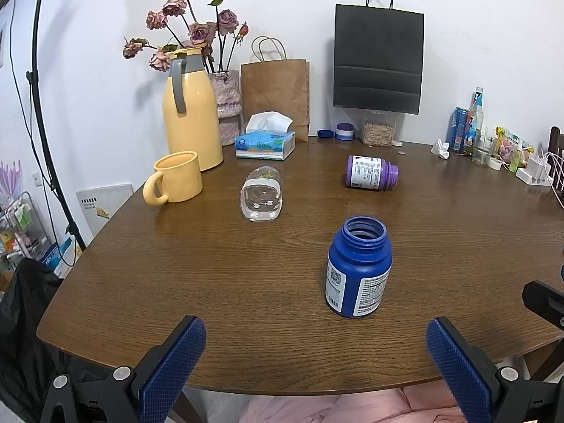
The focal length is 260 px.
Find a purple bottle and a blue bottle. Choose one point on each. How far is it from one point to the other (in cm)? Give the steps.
Purple bottle: pixel (367, 172), depth ≈ 47.2 cm
Blue bottle: pixel (360, 252), depth ≈ 22.6 cm
Offset across the image ≈ 15.3 cm
Depth offset = 47.2 − 22.6 = 24.6 cm
Total distance = √(offset across the image² + depth offset²) = √(15.3² + 24.6²) = 29.0 cm
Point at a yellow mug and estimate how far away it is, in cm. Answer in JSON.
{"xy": [176, 174], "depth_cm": 42.9}
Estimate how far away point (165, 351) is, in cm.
7.4
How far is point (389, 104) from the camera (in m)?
0.644
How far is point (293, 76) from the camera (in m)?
0.657
